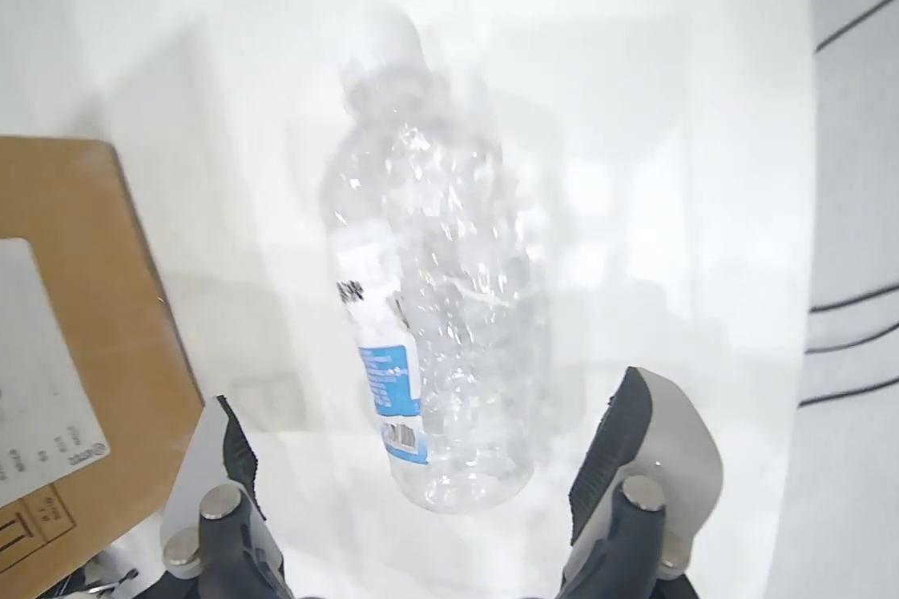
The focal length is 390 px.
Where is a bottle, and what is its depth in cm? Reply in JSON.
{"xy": [431, 261], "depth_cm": 13.4}
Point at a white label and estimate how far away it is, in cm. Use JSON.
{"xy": [18, 423], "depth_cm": 19.4}
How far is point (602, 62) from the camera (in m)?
0.13
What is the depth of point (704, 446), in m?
0.08
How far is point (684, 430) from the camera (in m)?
0.08
